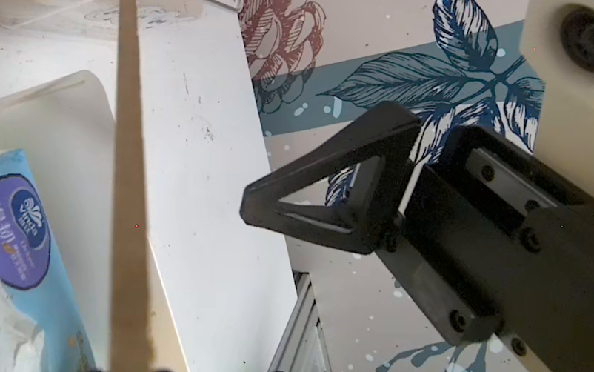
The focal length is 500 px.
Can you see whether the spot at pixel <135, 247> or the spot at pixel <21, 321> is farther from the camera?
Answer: spot at pixel <21, 321>
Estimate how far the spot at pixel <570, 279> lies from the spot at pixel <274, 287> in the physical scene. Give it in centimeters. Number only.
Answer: 54.3
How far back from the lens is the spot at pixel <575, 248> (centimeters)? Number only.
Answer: 18.5
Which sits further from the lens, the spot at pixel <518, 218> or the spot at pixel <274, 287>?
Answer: spot at pixel <274, 287>
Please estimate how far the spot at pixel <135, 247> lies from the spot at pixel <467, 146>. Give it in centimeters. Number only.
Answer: 16.7
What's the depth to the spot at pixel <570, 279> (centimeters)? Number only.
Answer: 18.8
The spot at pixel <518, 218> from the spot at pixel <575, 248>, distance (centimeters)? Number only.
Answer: 2.3
